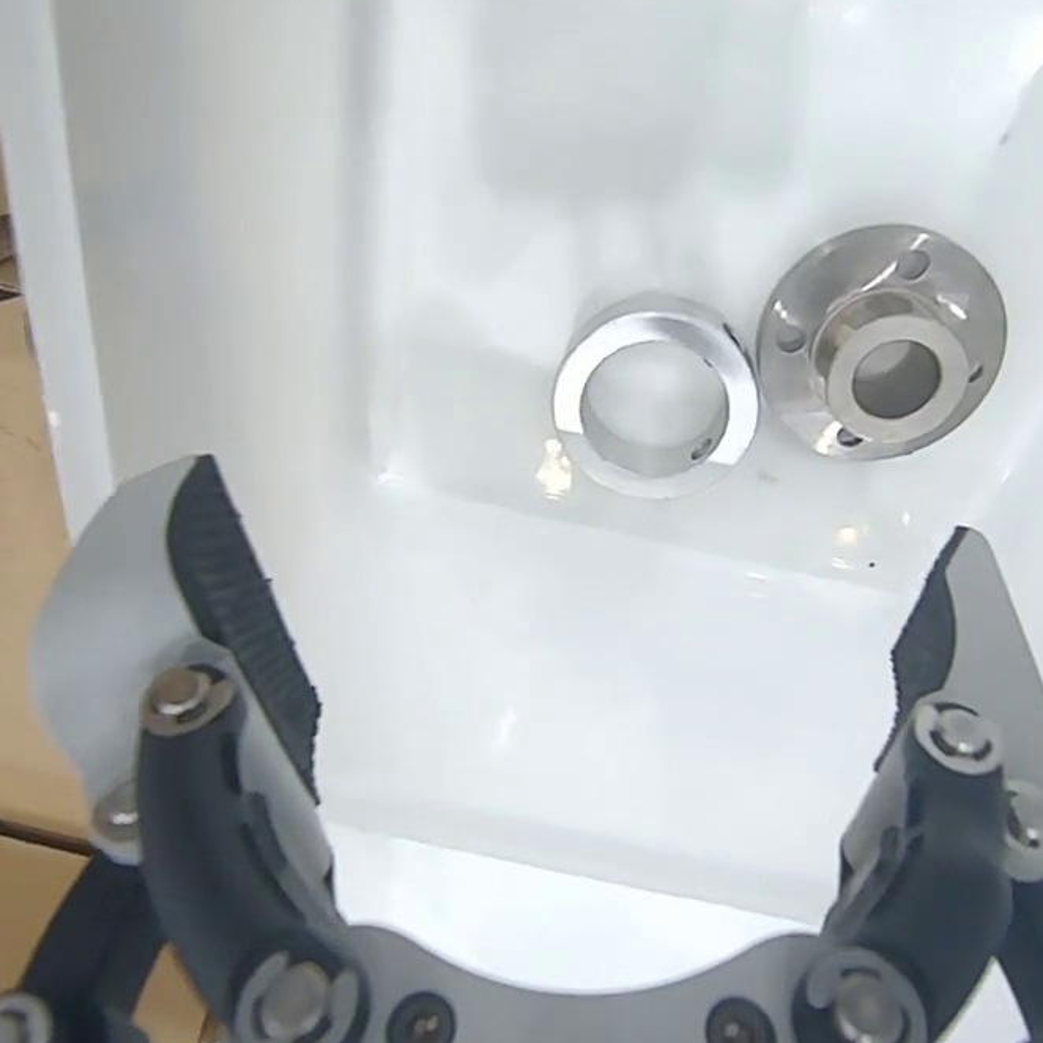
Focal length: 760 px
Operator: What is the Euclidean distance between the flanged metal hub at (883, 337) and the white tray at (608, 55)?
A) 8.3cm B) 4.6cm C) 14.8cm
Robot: A) 8.3cm
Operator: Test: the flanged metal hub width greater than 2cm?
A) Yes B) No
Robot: A) Yes
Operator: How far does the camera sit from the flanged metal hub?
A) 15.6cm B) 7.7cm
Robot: A) 15.6cm
